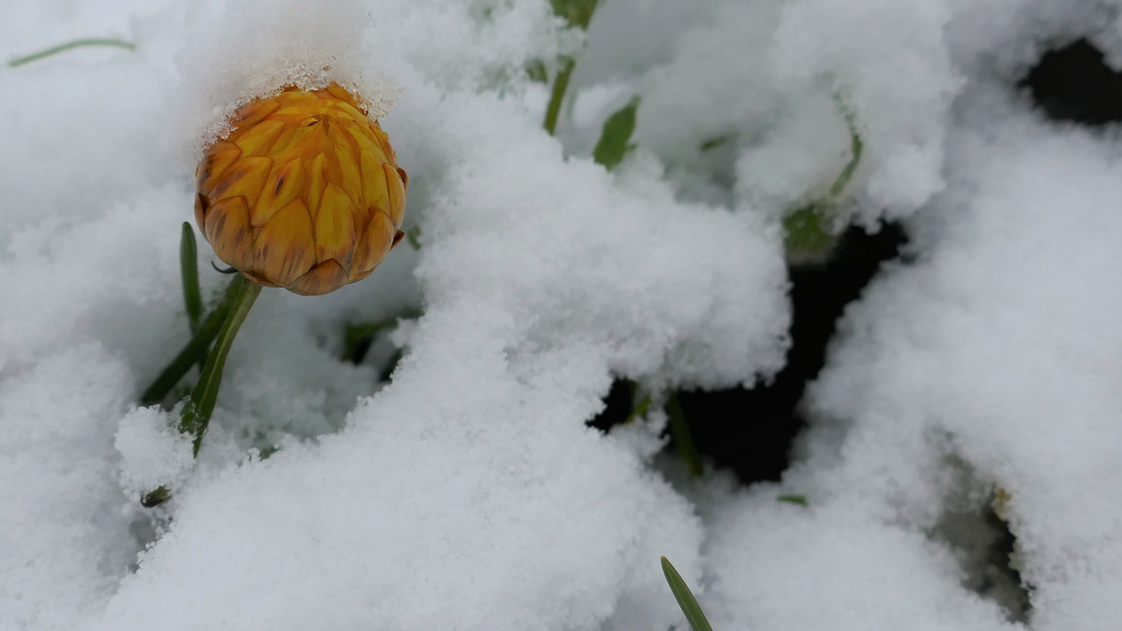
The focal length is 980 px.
Is the spot at pixel (1068, 379) further back in the scene than the spot at pixel (405, 596)? Write 1 for yes and 0 for no.
1

Is the green stem @ (216, 364) further back in the scene than the spot at pixel (883, 465)? Write 1 for yes and 0 for no.
0

Is the snow-covered plant @ (284, 221) further back in the scene than the spot at pixel (12, 216)? Write 1 for yes and 0 for no.
0

Please estimate how far the snow-covered plant @ (284, 221) lies from the spot at pixel (883, 465). (Unit: cm) Round it. Number only.
10

The green stem @ (216, 364) to the spot at pixel (1068, 379), how far, in cm? Round it. Number only.
12

